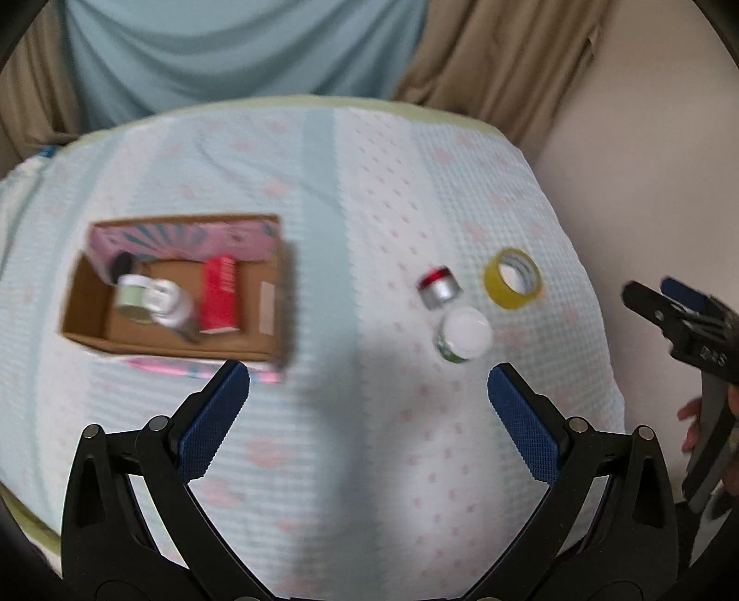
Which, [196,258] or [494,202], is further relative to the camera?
[494,202]

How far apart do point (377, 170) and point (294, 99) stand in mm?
340

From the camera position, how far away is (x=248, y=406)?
304 millimetres

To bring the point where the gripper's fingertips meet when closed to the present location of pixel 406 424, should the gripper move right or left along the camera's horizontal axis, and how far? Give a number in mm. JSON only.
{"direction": "right", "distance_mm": 48}

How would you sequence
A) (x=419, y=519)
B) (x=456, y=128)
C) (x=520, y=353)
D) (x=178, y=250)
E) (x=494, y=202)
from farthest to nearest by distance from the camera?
(x=456, y=128), (x=494, y=202), (x=520, y=353), (x=178, y=250), (x=419, y=519)

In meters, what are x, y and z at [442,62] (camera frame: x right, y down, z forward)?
(0.197, -0.591, 0.566)

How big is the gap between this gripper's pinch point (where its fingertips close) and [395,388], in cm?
24.0

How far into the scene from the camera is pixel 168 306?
24.2 cm

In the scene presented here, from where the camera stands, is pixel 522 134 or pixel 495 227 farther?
pixel 522 134

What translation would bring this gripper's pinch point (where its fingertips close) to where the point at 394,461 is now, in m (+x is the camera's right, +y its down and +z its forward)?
(0.032, 0.183, 0.170)

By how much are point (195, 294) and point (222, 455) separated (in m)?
0.224

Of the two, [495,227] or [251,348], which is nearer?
[251,348]

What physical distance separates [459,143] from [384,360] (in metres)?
0.545

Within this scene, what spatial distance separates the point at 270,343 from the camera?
0.849ft

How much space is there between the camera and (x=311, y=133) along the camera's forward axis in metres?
0.539

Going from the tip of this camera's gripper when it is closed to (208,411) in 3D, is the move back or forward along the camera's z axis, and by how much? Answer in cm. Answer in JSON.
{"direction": "back", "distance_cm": 5.6}

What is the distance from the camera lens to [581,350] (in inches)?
16.12

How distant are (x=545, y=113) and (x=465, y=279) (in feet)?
2.215

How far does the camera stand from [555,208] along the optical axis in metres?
0.728

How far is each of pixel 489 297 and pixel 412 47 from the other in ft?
2.703

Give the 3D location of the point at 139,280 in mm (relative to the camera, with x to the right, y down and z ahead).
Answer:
(-302, -5, 283)

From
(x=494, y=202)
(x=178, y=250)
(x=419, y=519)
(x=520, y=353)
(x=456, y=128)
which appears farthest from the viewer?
(x=456, y=128)

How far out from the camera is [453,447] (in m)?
0.316

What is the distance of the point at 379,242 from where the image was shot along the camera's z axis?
44.3cm

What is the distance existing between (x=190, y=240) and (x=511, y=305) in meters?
0.490

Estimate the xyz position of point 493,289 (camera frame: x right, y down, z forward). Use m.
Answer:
(0.196, 0.008, 0.418)

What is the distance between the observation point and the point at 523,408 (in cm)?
7.8
